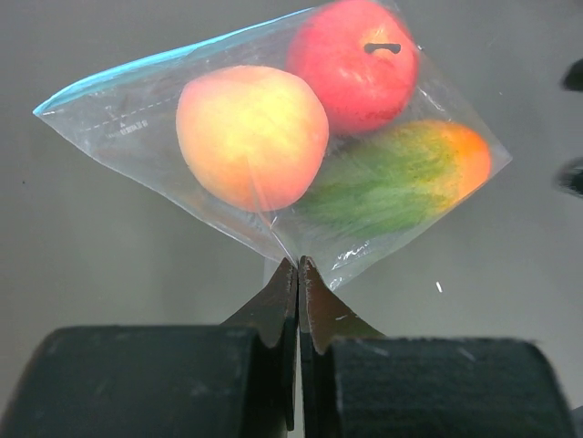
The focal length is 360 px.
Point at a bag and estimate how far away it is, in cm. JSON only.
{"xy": [304, 131], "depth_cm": 16.6}
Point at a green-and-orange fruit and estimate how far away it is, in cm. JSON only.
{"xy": [399, 177], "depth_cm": 19.7}
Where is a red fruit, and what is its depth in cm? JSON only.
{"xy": [352, 50], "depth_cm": 18.7}
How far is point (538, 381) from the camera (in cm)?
3.1
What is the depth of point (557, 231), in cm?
28.7
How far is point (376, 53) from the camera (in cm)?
19.0
